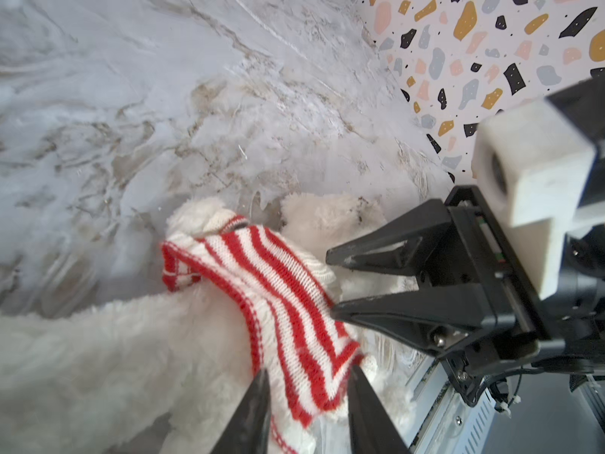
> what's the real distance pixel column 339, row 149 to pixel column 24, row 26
roughly 13.1 in
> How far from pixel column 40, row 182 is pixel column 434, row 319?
My estimate is 10.6 in.
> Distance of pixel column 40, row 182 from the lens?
Pixel column 40, row 182 sits about 7.4 in away.
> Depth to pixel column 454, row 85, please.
About 23.9 in.
